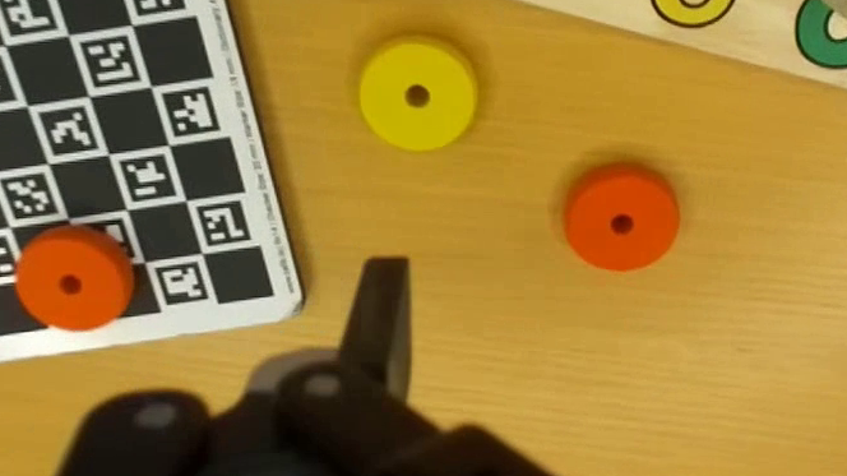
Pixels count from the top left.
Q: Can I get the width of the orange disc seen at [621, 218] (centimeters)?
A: I'd estimate 3.7 cm.
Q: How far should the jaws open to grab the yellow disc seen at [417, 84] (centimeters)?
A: 3.6 cm
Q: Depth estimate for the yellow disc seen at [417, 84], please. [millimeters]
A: 293 mm, roughly.
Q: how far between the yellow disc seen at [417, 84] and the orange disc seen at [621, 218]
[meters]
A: Just about 0.081 m.
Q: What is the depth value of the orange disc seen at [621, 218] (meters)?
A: That's 0.310 m.
